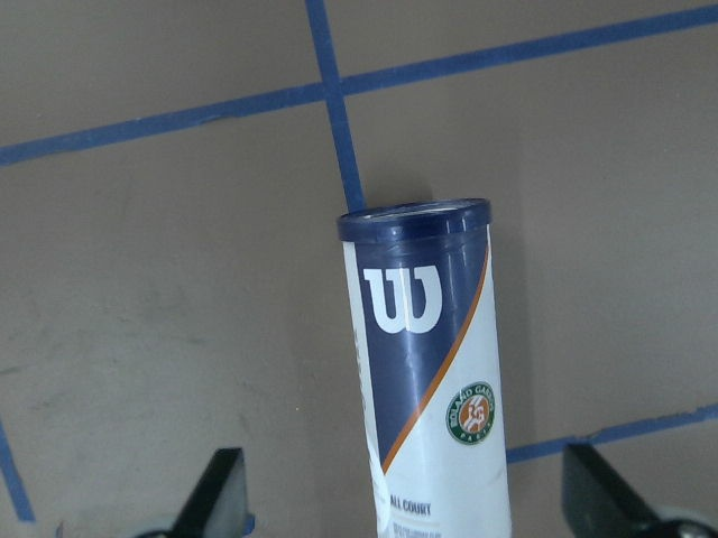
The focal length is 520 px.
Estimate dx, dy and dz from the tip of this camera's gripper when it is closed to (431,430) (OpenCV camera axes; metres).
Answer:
(0.021, 0.018, 0.086)

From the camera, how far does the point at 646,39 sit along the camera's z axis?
0.290 meters

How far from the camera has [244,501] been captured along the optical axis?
145 mm

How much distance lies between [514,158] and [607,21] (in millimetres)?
89

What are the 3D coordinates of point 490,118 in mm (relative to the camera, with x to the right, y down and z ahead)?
(73, -86, 293)

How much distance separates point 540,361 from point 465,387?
0.098 m

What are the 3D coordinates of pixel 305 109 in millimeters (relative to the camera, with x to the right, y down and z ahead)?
(-30, -89, 288)

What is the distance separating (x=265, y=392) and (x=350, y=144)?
156mm

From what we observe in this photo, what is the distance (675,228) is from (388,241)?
192 mm

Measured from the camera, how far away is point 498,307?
0.312m

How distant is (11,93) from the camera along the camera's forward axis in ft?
0.915

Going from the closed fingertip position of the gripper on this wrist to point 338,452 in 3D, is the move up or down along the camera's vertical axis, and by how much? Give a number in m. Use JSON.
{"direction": "down", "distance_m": 0.055}

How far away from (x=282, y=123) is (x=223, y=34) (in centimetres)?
5.5

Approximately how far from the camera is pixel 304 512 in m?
0.329

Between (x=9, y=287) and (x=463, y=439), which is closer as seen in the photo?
(x=463, y=439)

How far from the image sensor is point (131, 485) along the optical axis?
0.320 meters

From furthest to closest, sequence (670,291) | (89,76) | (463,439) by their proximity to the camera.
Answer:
(670,291) > (89,76) > (463,439)

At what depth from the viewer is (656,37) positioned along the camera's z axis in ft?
0.951

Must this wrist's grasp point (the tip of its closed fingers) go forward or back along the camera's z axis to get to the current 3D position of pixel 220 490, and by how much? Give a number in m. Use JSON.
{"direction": "back", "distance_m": 0.038}

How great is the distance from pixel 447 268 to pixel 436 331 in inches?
1.14

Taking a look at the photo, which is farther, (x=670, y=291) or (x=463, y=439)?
(x=670, y=291)

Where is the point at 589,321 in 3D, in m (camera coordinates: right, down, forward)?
(0.139, 0.031, 0.316)

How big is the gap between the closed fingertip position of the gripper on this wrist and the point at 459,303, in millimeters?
93

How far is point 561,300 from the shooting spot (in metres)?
0.313

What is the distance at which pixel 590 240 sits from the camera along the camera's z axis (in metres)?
0.308

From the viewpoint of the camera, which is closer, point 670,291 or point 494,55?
point 494,55

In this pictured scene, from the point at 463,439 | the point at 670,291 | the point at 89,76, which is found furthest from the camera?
the point at 670,291
